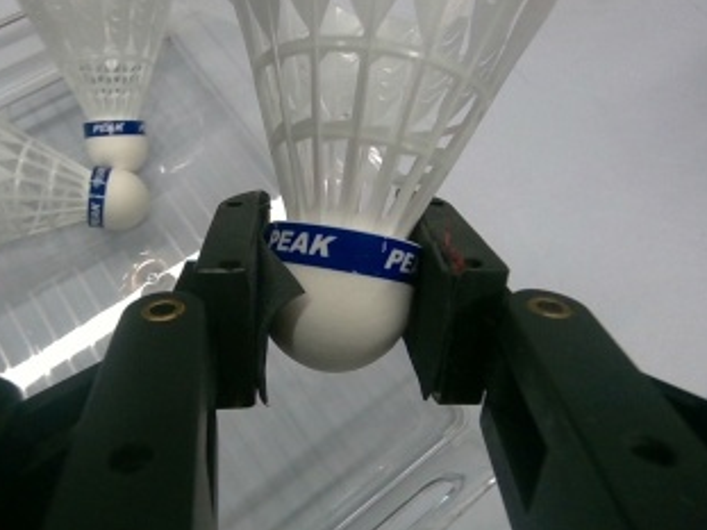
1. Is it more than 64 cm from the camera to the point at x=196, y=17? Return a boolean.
False
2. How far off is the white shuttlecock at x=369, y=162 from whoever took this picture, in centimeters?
8.9 cm.
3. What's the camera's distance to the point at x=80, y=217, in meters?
0.189 m.
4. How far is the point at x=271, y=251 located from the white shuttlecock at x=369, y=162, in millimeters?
25 mm.
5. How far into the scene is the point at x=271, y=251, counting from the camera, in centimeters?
9.4 cm.
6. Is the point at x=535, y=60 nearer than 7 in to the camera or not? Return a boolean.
False
